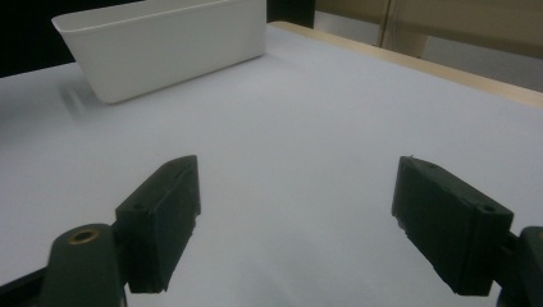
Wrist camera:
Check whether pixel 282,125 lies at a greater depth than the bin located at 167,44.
no
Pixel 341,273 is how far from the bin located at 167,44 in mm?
about 329 millimetres
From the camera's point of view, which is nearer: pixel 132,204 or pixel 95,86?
pixel 132,204
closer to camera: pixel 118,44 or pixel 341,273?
pixel 341,273
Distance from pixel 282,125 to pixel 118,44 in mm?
about 214 millimetres
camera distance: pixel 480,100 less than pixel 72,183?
no
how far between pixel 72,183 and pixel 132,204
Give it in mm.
about 235 millimetres
